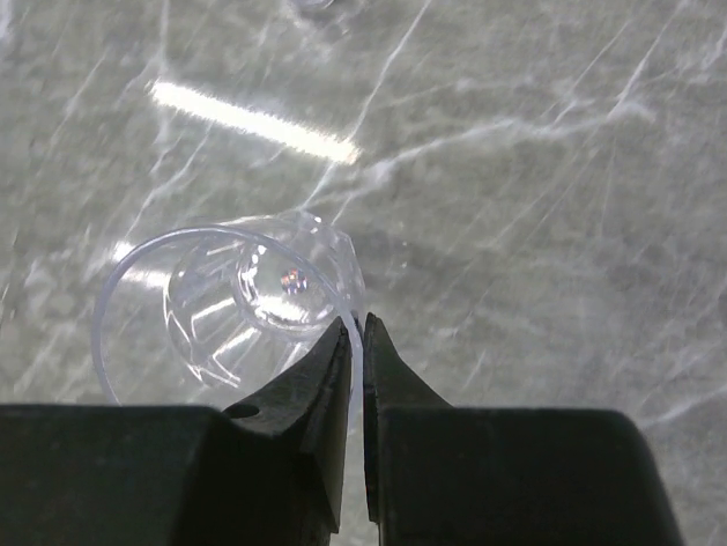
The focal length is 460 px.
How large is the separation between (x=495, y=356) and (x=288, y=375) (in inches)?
8.04

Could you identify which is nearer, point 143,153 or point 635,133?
point 635,133

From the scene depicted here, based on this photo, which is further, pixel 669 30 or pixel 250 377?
pixel 250 377

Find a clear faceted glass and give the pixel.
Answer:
[232,308]

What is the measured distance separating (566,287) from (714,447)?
128 millimetres

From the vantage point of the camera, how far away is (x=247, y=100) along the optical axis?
27.5cm

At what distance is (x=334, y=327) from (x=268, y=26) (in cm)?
21.6

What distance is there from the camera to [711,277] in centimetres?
24.5

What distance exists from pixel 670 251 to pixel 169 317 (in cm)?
31.7

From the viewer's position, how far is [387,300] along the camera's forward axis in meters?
0.279

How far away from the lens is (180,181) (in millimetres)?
291

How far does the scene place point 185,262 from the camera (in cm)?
30.9

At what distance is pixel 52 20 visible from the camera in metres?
0.289

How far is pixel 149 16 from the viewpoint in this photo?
0.911ft

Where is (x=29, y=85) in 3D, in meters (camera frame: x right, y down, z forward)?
(-0.219, -0.123, 0.299)

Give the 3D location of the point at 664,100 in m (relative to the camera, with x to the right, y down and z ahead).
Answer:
(0.160, -0.092, 0.236)

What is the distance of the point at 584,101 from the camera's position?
243mm

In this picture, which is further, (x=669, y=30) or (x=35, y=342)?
(x=35, y=342)
